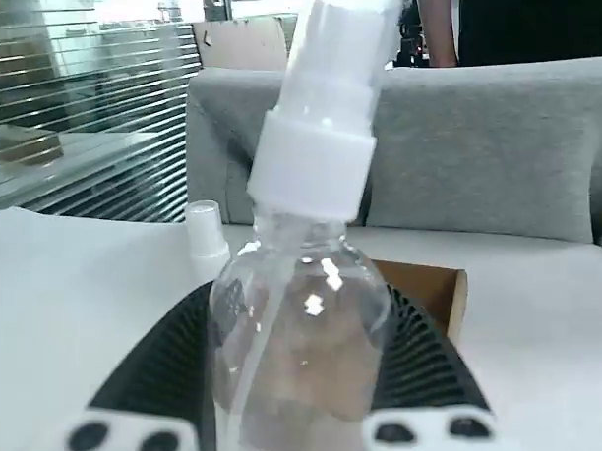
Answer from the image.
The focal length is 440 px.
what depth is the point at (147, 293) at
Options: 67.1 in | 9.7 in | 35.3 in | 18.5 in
18.5 in

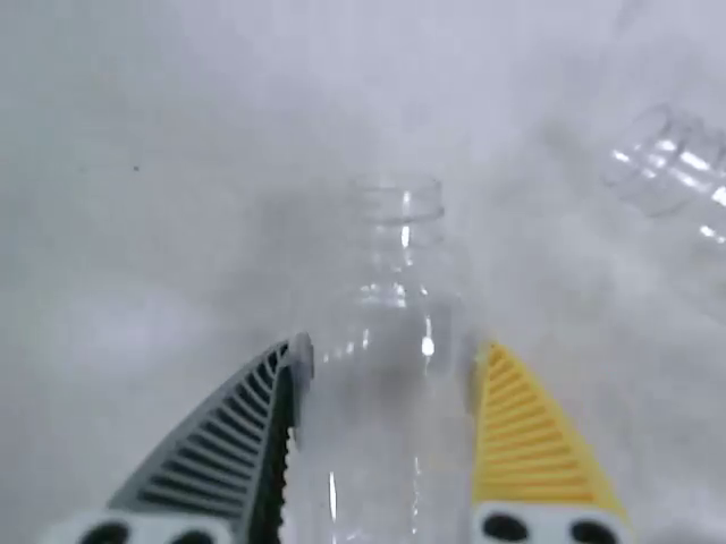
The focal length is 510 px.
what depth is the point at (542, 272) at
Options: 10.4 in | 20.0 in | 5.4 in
5.4 in

